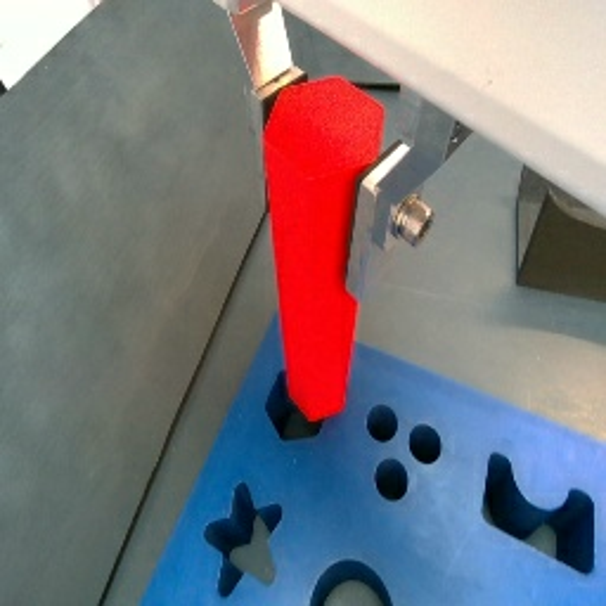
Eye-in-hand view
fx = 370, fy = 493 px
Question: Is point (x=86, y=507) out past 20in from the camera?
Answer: no

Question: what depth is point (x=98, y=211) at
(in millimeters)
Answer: around 295mm

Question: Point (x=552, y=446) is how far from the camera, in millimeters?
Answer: around 207mm

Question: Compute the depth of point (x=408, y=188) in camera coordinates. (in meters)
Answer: around 0.111m

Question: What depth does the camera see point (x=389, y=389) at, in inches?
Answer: around 9.4in

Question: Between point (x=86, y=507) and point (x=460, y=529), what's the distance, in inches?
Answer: around 9.4in

